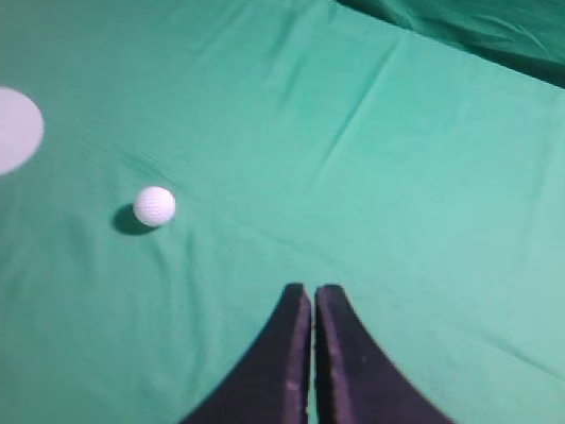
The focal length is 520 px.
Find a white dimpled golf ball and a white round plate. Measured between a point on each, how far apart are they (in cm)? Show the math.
White dimpled golf ball: at (154, 206), depth ≈ 52.8 cm
White round plate: at (7, 124), depth ≈ 64.1 cm
Offset across the image ≈ 23.0 cm
Depth offset = 64.1 − 52.8 = 11.3 cm
Total distance = √(offset across the image² + depth offset²) = √(23.0² + 11.3²) = 25.6 cm
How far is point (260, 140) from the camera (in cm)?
62.5
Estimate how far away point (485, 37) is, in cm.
71.3
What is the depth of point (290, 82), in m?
0.681
